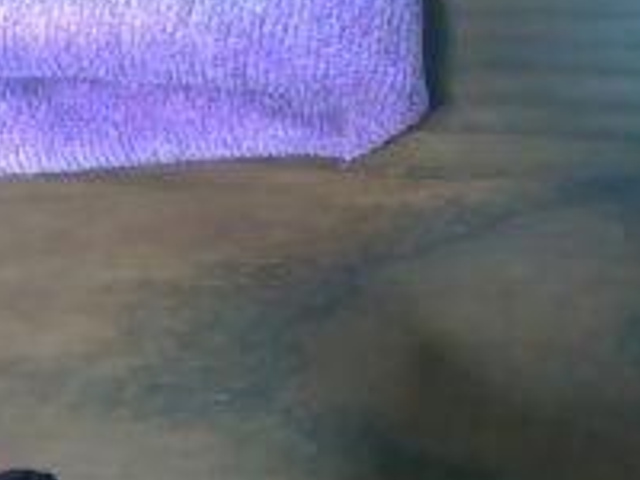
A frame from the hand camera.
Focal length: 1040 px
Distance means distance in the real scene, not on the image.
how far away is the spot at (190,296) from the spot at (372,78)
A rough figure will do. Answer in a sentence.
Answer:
The straight-line distance between the spot at (372,78) and the spot at (190,296) is 6 centimetres.
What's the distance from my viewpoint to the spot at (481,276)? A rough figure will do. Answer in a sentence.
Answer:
Relative to the camera, the spot at (481,276) sits at a depth of 20 centimetres.
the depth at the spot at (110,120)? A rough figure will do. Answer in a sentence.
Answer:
Measured from the camera, the spot at (110,120) is 22 centimetres away.
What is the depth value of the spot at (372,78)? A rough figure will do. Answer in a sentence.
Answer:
Looking through the camera, the spot at (372,78) is about 20 centimetres away.
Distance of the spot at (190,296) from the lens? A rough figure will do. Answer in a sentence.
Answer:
From the lens, the spot at (190,296) is about 22 centimetres away.
